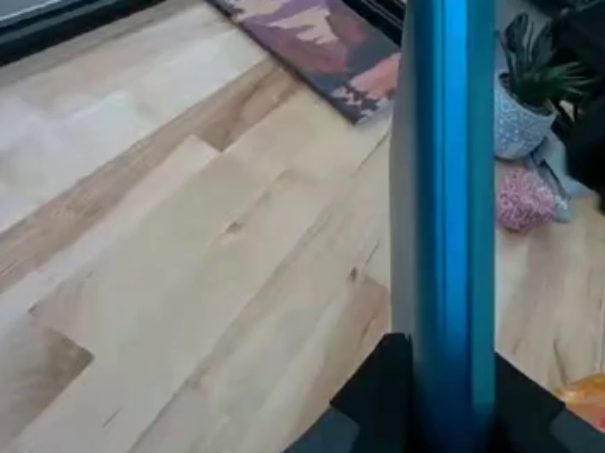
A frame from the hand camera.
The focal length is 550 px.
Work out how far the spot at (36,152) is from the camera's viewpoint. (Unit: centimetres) 41.5 centimetres
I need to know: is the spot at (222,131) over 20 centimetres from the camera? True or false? true
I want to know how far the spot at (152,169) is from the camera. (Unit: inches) 17.4 inches
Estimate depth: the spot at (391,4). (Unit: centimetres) 80.9 centimetres
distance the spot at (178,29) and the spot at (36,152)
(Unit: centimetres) 22.0 centimetres
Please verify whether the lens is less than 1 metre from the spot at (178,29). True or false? true
